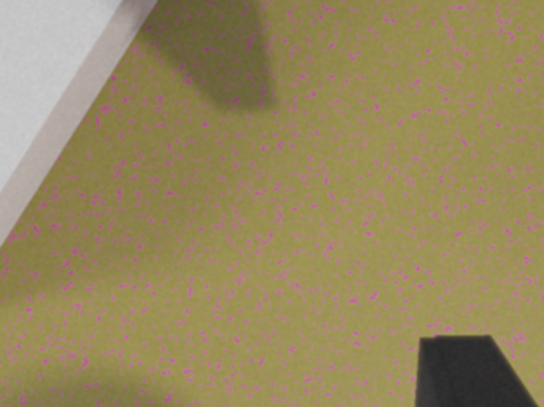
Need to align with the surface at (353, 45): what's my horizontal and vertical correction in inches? 1.4 to the right; 1.5 up
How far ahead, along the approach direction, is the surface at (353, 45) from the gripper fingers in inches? 3.1
